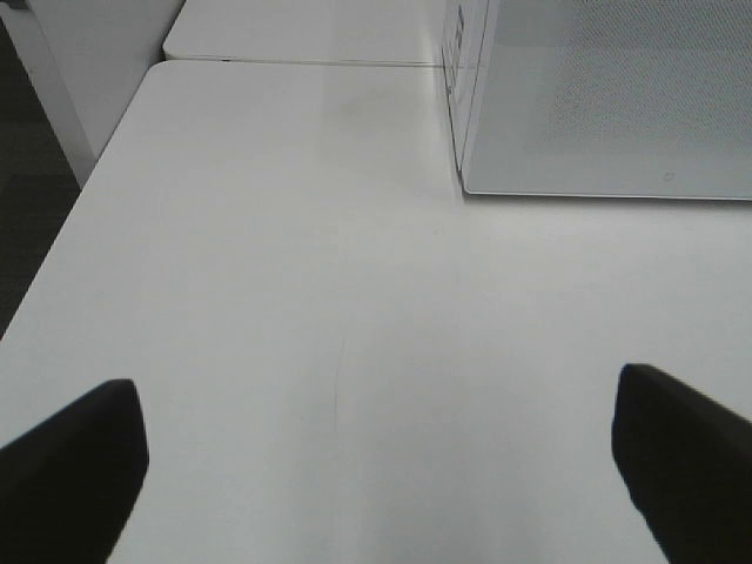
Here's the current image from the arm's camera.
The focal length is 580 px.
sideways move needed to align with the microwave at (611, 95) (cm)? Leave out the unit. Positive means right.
+19.0
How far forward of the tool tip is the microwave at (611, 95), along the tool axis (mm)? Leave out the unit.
364
